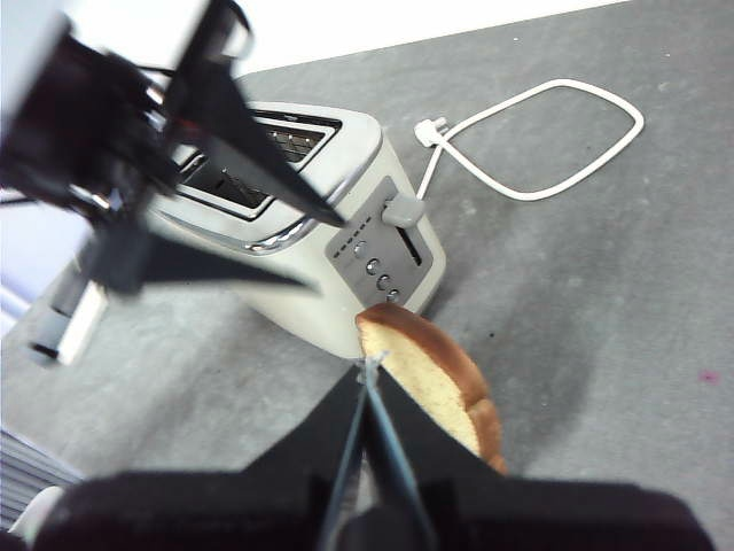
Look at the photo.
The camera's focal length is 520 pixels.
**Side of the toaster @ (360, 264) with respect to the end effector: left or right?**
Pretty sure it's left.

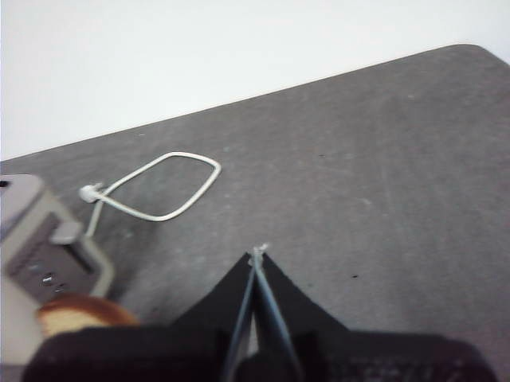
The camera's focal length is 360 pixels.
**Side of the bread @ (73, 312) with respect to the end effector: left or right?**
Pretty sure it's left.

